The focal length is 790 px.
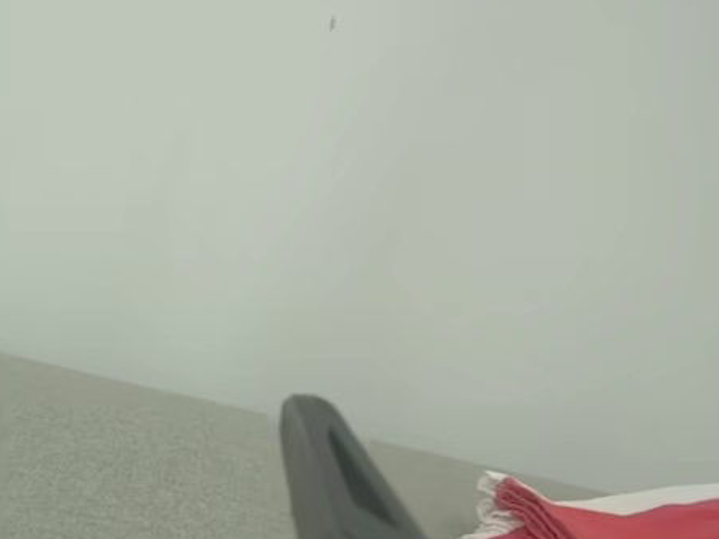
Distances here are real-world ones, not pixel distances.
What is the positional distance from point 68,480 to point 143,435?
0.075m

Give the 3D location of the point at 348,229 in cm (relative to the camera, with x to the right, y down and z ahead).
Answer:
(-1.0, -3.0, 64.9)

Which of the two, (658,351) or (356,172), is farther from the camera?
(658,351)

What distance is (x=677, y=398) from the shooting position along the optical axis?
2.438 feet

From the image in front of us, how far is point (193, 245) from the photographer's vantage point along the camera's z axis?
0.625 metres

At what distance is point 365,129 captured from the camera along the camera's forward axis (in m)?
0.634

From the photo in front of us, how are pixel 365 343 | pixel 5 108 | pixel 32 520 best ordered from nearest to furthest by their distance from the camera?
pixel 32 520, pixel 5 108, pixel 365 343

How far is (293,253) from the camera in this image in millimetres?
644

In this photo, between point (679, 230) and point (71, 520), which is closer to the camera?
point (71, 520)

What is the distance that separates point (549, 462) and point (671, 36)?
33.9 cm

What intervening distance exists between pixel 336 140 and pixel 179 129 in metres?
0.118

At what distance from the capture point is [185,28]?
58.9 cm

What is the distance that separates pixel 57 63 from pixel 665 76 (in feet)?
1.446

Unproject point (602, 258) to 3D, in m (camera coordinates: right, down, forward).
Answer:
(0.181, -0.004, 0.698)

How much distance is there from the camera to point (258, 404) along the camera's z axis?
26.30 inches

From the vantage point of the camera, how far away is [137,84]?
0.589 meters

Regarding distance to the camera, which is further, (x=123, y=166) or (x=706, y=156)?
(x=706, y=156)

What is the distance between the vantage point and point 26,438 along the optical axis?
0.359m

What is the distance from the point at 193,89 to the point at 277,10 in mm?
78

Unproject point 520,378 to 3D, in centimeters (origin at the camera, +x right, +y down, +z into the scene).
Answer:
(12.9, 9.4, 71.1)

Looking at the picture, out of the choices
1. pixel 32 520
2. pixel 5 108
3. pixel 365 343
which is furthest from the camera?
pixel 365 343

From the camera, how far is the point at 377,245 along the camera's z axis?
65.7cm

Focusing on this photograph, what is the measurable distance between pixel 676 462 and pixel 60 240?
55.8 cm
